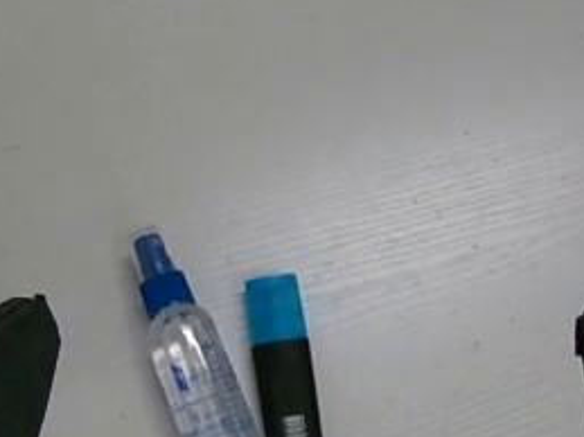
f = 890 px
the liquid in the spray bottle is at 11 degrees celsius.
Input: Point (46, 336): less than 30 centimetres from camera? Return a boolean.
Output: True
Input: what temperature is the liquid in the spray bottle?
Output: 11 degrees celsius
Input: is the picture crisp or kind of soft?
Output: kind of soft and grainy
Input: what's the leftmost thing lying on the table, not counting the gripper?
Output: a clear spray bottle
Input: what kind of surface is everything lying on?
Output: it's a whitish tabletop with a faint wood-grain texture.
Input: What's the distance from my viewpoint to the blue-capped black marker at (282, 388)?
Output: Roughly 40.7 centimetres from the viewpoint.
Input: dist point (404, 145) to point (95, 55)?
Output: 17.0 centimetres
